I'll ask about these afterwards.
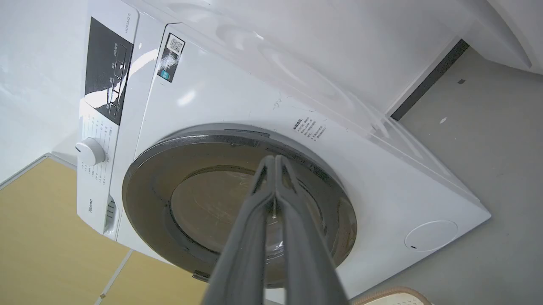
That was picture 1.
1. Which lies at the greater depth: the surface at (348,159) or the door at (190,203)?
Of the surface at (348,159) and the door at (190,203), the one farther from the camera is the door at (190,203).
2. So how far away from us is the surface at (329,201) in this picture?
From the lens, the surface at (329,201) is about 36.8 centimeters away.
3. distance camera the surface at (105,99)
The surface at (105,99) sits 35.3 centimeters from the camera.
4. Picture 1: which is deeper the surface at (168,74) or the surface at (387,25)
Looking at the surface at (168,74) and the surface at (387,25), the one further back is the surface at (387,25).
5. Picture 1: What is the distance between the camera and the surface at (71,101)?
Along the camera's viewing axis, the surface at (71,101) is 92.5 centimeters out.
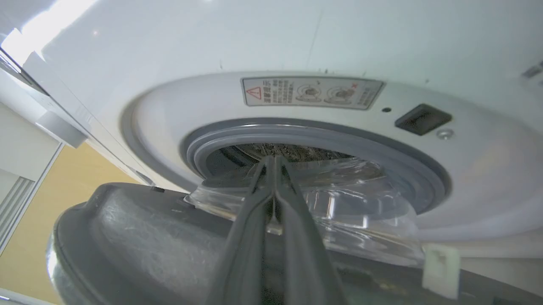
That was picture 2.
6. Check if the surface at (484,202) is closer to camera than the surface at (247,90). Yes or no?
No.
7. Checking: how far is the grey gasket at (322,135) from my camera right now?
From the look of it, the grey gasket at (322,135) is 16.1 centimeters from the camera.
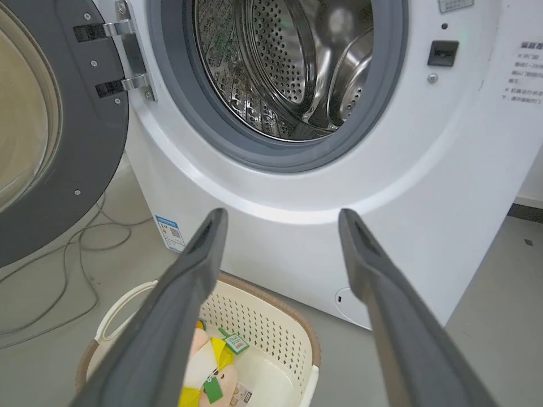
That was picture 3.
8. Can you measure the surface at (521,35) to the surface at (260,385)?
The distance separating the surface at (521,35) and the surface at (260,385) is roughly 55.1 centimeters.
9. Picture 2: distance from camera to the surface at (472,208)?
The surface at (472,208) sits 22.8 centimeters from the camera.
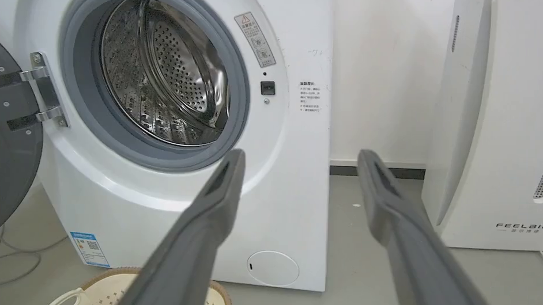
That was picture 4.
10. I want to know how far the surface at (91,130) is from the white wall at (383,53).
The white wall at (383,53) lies at a distance from the surface at (91,130) of about 77.6 centimeters.
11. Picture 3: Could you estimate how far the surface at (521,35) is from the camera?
Measured from the camera, the surface at (521,35) is 19.8 centimeters away.
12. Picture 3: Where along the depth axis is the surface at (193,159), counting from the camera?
The depth at the surface at (193,159) is 49.3 centimeters.
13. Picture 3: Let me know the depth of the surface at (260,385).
The estimated depth of the surface at (260,385) from the camera is 46.4 centimeters.
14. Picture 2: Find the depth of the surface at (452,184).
The depth of the surface at (452,184) is 19.3 centimeters.
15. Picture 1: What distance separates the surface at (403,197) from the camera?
The estimated depth of the surface at (403,197) from the camera is 40.0 centimeters.
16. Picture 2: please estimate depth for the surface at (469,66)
The camera sees the surface at (469,66) at a depth of 7.2 centimeters.
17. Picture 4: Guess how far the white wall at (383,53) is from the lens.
The white wall at (383,53) has a depth from the camera of 82.6 centimeters.
